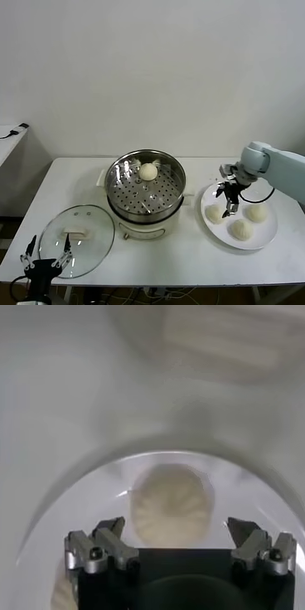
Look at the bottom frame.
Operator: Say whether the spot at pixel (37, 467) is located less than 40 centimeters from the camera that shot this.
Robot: yes
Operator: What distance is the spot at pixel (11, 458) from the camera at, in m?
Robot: 0.31 meters
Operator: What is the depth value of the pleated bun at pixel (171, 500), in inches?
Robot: 11 inches
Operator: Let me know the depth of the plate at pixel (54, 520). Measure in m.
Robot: 0.28 meters
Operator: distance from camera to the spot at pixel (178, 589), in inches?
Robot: 5 inches
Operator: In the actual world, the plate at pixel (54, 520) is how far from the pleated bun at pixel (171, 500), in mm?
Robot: 122 millimeters
